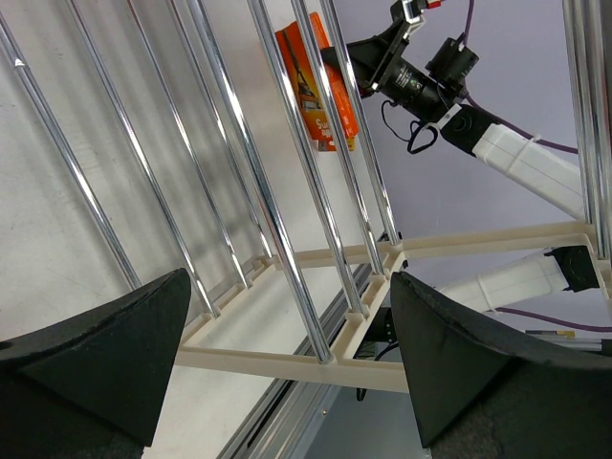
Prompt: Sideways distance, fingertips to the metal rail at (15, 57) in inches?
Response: Left by 8.0 in.

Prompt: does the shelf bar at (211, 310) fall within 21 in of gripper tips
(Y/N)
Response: Y.

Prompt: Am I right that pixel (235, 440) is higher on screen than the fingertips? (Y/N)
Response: N.

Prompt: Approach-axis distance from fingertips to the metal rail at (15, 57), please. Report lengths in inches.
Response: Approximately 7.1 in.

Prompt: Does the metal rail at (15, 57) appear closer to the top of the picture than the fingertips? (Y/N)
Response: Y.

